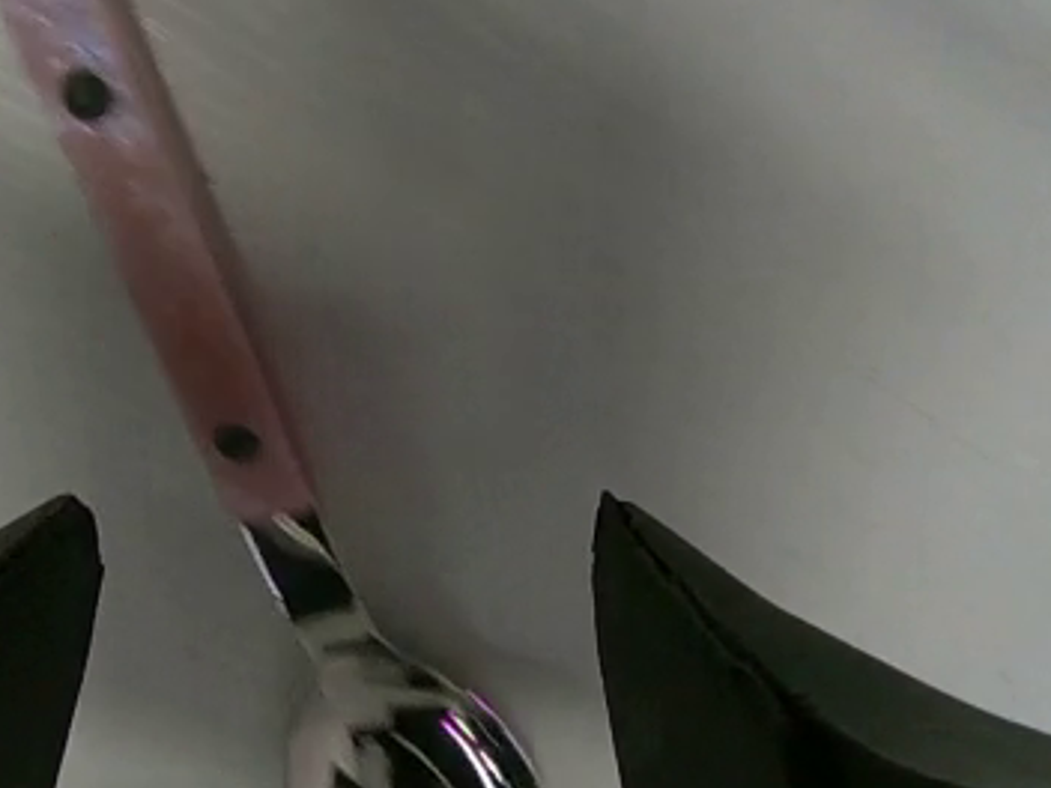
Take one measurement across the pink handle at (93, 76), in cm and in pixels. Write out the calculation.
True size ≈ 1.3 cm
Edges: (46, 99), (150, 51)
Size in pixels = √((150 − 46)² + (99 − 51)²) = 115 px
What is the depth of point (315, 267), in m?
0.145
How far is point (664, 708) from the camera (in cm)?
11.0
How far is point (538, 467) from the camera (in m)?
0.158
